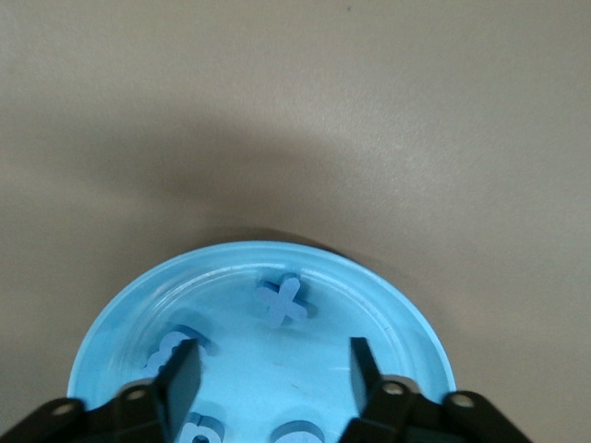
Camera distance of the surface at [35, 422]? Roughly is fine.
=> The depth is 4 in.
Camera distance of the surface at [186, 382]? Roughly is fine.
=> The depth is 5 in.
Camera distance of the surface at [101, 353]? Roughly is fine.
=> The depth is 7 in.
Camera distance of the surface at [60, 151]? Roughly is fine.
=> The depth is 7 in.
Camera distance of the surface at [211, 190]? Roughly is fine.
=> The depth is 7 in.
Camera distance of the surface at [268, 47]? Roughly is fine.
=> The depth is 7 in.
